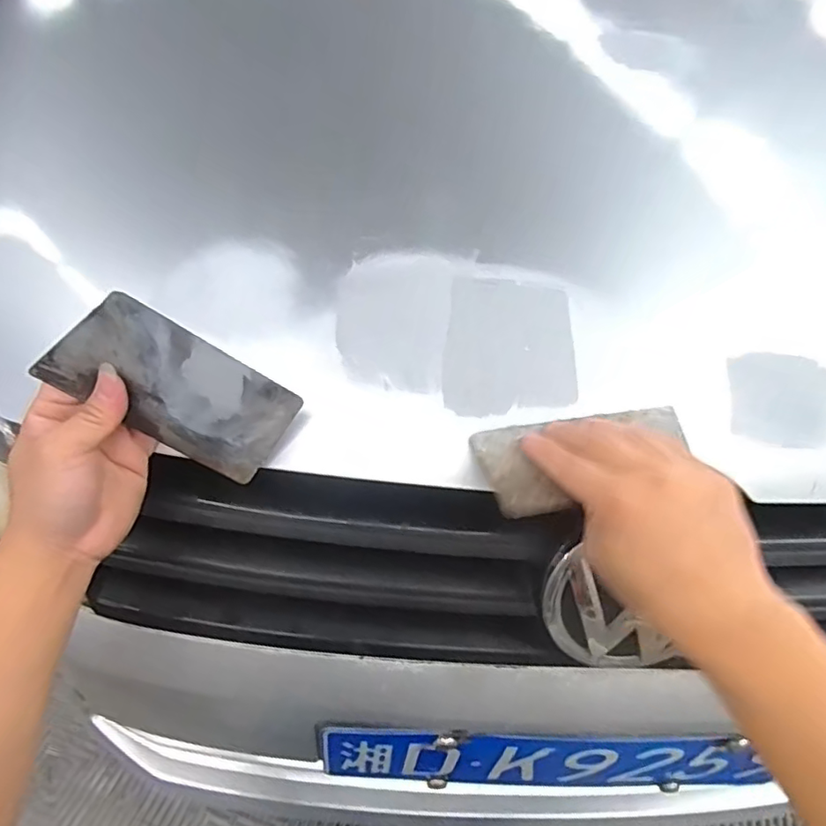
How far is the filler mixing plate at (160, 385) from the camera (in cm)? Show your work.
Endpoints: (65, 334), (280, 445)
Real size ≈ 13.8 cm
Apparent size = √((280 - 65)² + (445 - 334)²) = 242 px
Focal length ≈ 570 px
Distance from the camera = focal length × real size / apparent size = 570 × 13.8 / 242 = 32.5 cm
